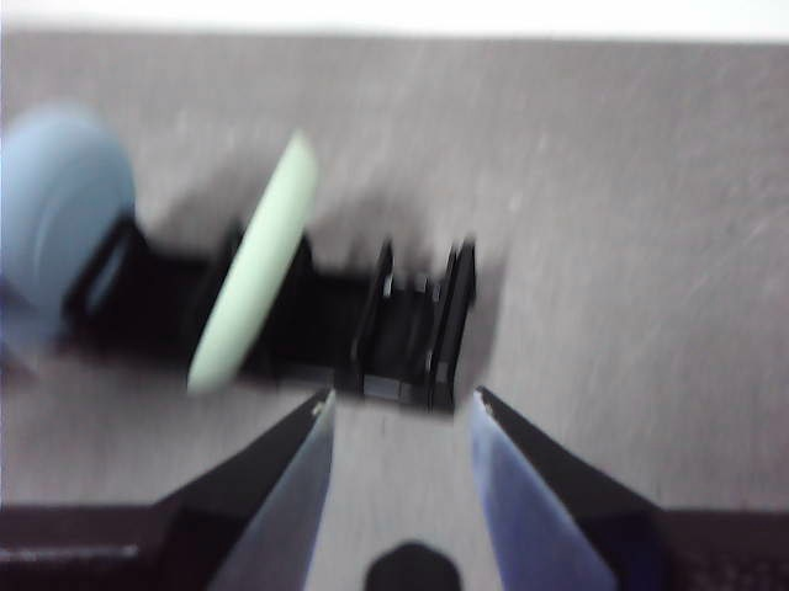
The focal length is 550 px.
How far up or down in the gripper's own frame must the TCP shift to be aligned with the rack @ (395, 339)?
Down: 5.1 in
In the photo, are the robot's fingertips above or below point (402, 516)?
Above
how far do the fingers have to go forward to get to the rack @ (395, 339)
About 11.7 in
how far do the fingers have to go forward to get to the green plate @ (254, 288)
About 7.3 in
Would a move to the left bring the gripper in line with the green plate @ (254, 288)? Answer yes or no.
Yes
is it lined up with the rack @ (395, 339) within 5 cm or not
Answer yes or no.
No
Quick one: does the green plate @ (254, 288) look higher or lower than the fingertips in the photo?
Higher
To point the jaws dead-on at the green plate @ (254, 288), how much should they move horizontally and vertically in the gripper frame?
Left: 3.4 in, then down: 1.6 in
